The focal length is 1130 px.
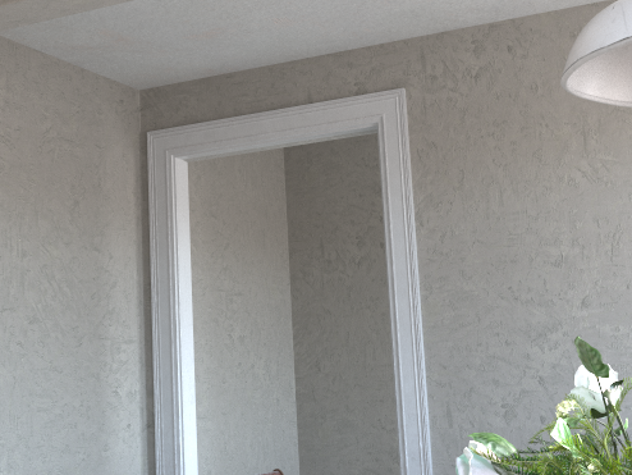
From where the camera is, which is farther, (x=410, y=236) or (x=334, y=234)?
(x=334, y=234)

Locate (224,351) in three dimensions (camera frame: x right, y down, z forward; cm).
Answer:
(-72, 89, 887)

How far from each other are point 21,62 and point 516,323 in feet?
11.2

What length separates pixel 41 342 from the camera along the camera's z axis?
6.83 m

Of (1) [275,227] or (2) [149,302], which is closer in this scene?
(2) [149,302]

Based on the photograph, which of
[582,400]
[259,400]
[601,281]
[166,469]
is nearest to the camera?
[582,400]

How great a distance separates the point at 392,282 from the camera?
7.13 m

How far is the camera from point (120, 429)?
24.6ft

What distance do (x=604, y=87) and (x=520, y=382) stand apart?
209 inches

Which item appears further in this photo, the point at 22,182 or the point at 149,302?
the point at 149,302

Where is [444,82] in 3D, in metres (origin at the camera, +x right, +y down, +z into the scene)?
(0.81, -0.98, 7.14)

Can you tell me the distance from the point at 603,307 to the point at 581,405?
5.51 meters

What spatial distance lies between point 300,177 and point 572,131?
12.3 ft

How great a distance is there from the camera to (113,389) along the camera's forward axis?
746 cm

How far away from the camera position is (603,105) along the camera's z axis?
6713 mm

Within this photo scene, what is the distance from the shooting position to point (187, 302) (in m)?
7.88

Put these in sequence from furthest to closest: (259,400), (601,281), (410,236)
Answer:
(259,400), (410,236), (601,281)

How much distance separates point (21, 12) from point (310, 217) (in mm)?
5391

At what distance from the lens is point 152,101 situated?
26.4ft

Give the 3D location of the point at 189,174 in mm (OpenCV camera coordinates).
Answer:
(-970, -482, 8660)

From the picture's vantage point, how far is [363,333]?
9724 millimetres

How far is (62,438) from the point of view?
6922 mm

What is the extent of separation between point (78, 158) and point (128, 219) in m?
0.66
